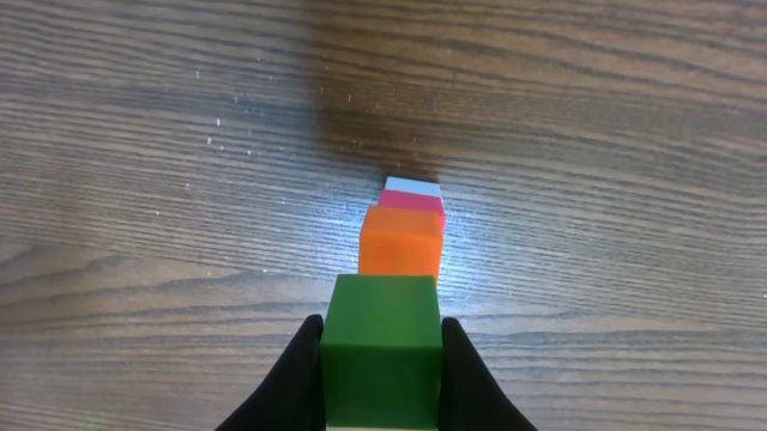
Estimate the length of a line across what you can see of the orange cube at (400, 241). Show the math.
Actual size ≈ 2.7 cm
Endpoints: (361, 239), (442, 245)
Size in the image = √((442 - 361)² + (245 - 239)²) = 81 px
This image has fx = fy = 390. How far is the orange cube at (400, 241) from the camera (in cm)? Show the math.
Depth = focal length × actual size / size in the image = 390 × 2.7 / 81 = 13.0 cm
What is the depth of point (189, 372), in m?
0.24
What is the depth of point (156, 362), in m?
0.24
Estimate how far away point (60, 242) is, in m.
0.22
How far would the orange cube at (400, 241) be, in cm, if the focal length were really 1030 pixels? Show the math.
Depth = focal length × actual size / size in the image = 1030 × 2.7 / 81 = 34.3 cm
